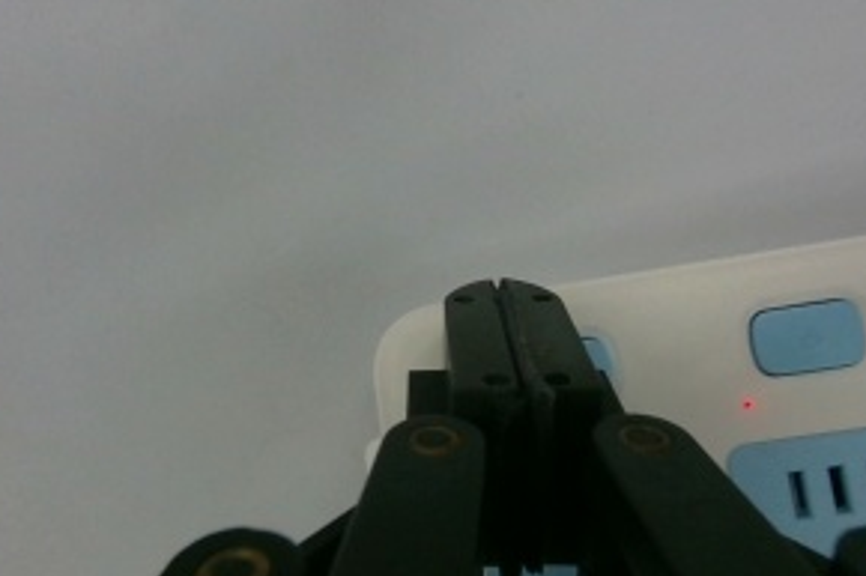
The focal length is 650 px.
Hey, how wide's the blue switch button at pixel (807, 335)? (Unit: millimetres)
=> 11 mm
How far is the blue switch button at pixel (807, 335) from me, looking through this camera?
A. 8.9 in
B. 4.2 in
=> B.
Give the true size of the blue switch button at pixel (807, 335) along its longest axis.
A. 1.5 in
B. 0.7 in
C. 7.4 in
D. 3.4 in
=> B.
